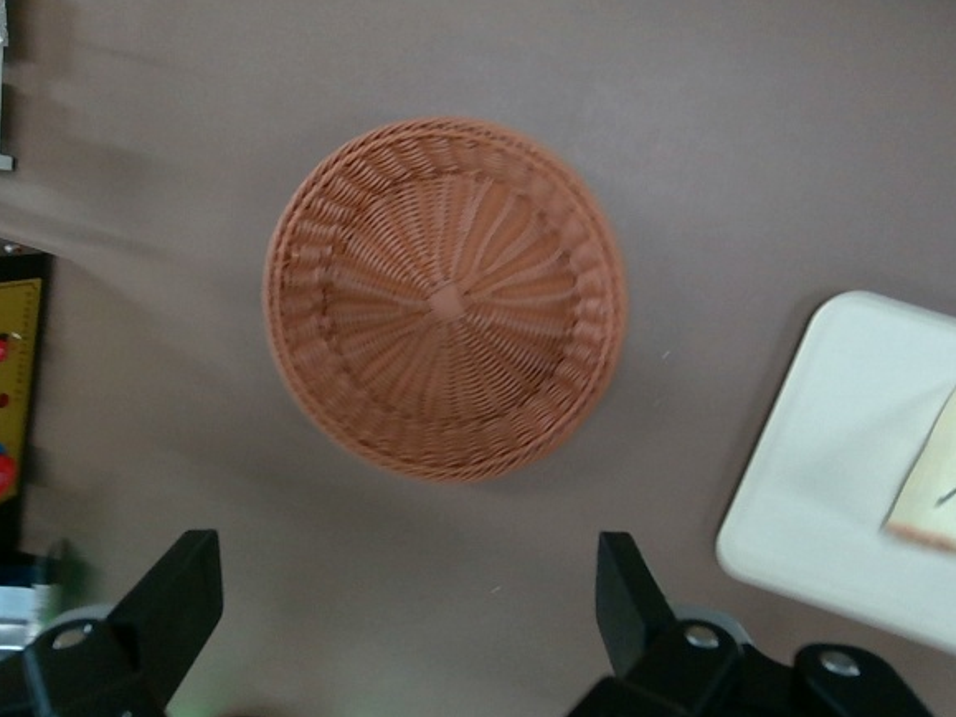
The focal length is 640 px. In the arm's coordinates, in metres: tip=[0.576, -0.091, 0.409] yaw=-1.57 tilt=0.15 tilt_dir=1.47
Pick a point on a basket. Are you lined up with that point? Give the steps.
Basket: pixel (444, 289)
Where the gripper would land: (513, 326)
Error right in the image ≈ -0.059 m
Error up in the image ≈ 0.032 m
Image right, in the arm's axes = (cos(yaw), sin(yaw)) = (cos(-1.57), sin(-1.57)) = (0.001, -1.000)
Image up, in the arm's axes = (-sin(yaw), cos(yaw)) = (1.000, 0.001)
Move = error right × image right + error up × image up = -0.059 × (0.001, -1.000) + 0.032 × (1.000, 0.001) = (0.032, 0.059) m
Target = tip + move = (0.576, -0.091) + (0.032, 0.059) = (0.608, -0.032) m
Distance to move = √(0.032² + 0.059²) = 0.067 m
Lined up (within 0.02 m)? 0.067 ≥ 0.02, so no
